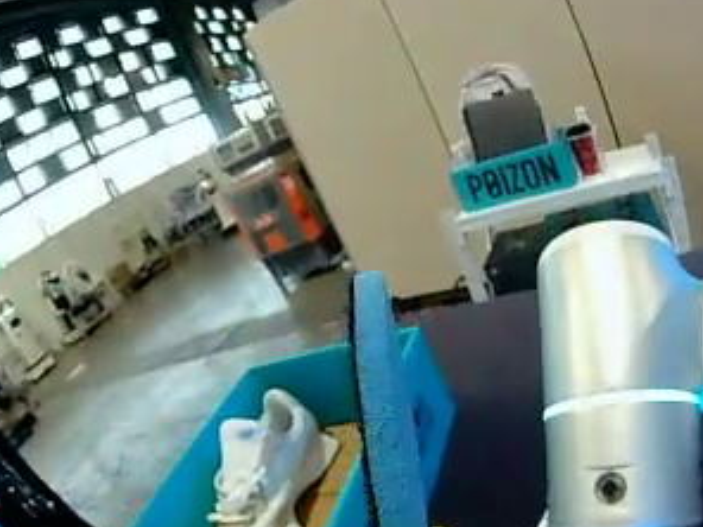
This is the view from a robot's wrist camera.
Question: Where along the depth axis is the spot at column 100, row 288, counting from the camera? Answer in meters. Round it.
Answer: approx. 7.34 m

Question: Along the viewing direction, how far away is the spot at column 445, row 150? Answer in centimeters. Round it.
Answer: approx. 222 cm

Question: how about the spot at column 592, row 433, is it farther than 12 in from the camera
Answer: no

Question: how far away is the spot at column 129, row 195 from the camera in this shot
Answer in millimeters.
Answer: approx. 7866 mm

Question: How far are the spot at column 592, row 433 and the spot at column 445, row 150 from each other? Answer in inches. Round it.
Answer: approx. 83 in

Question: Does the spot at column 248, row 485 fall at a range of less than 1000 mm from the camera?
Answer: yes

